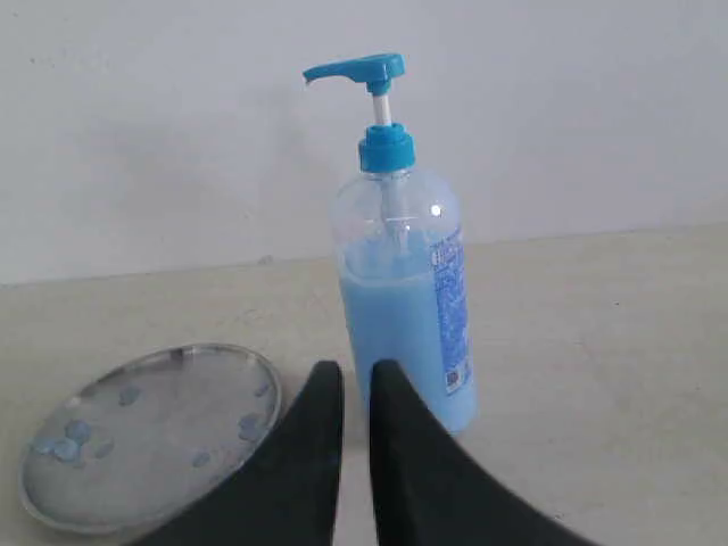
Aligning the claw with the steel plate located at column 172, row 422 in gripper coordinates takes 6.2 in left and 9.2 in down.
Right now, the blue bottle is 9.0 in from the gripper tips.
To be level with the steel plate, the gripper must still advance 11.8 in.
